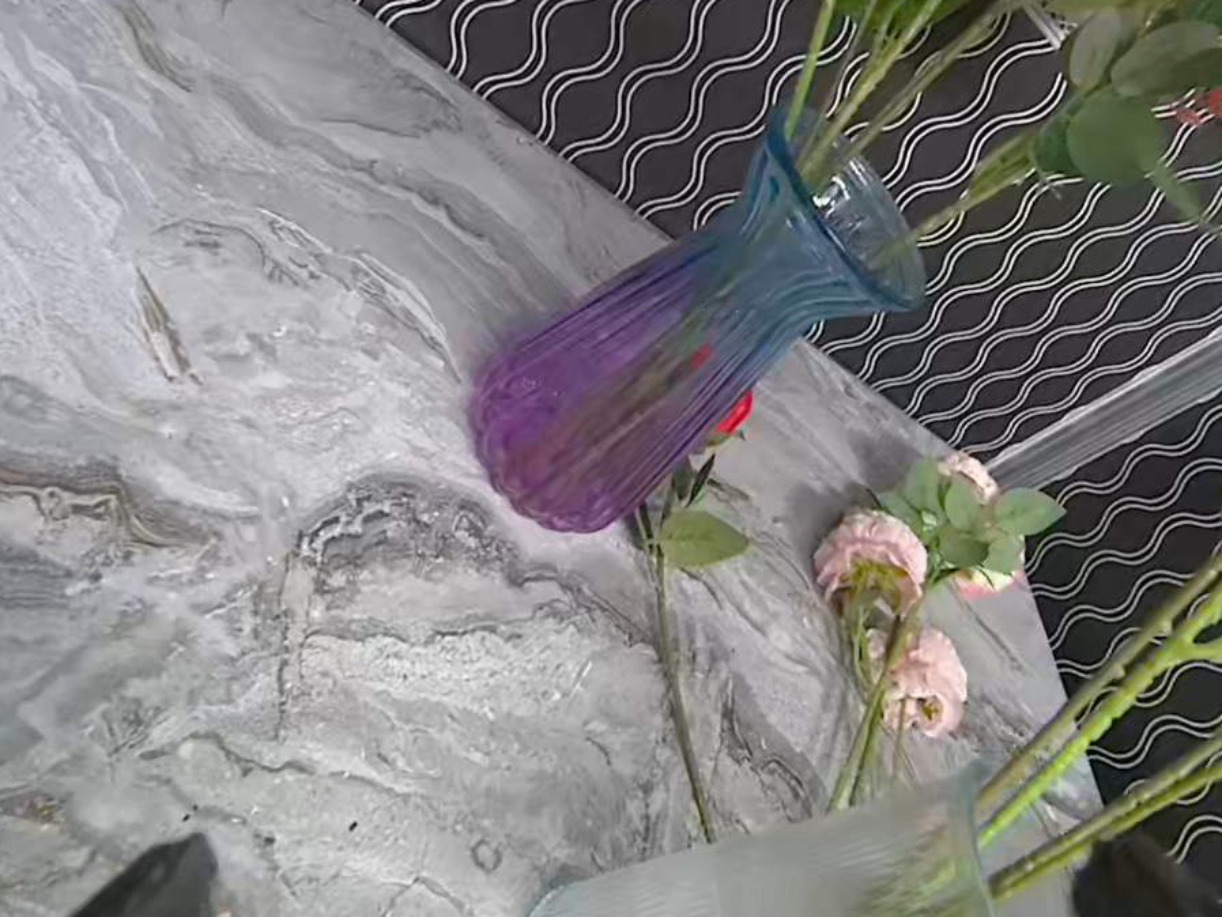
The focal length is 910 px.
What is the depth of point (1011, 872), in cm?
26.6
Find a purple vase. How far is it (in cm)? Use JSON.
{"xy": [608, 392], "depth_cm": 42.9}
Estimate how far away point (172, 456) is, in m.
0.357
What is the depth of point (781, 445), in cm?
70.7
